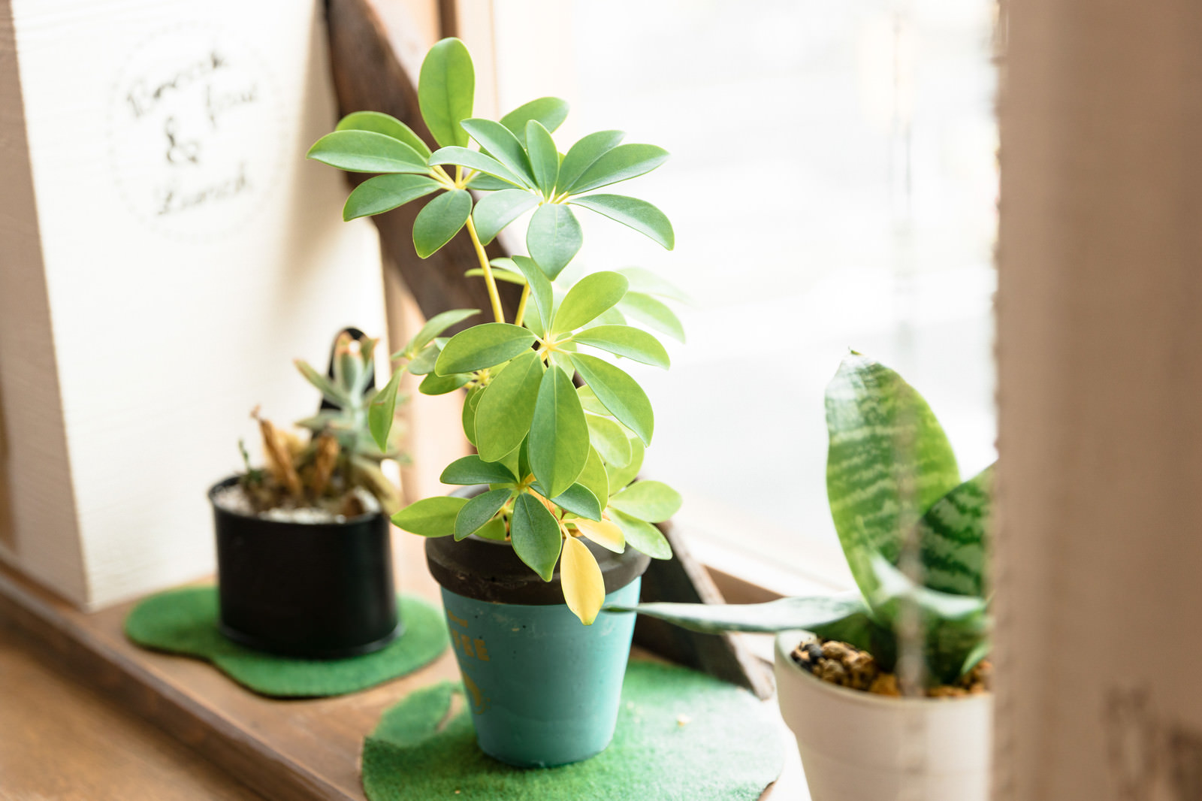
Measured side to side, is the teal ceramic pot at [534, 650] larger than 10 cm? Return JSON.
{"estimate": false}
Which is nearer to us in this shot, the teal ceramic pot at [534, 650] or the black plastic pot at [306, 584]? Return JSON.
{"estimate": "teal ceramic pot"}
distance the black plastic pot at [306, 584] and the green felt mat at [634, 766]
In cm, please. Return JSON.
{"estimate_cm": 19.8}
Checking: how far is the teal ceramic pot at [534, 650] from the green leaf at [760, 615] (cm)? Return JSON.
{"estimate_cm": 13.8}
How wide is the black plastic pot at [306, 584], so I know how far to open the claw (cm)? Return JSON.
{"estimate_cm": 8.8}
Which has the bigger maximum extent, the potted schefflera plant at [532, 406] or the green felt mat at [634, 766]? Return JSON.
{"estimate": "potted schefflera plant"}
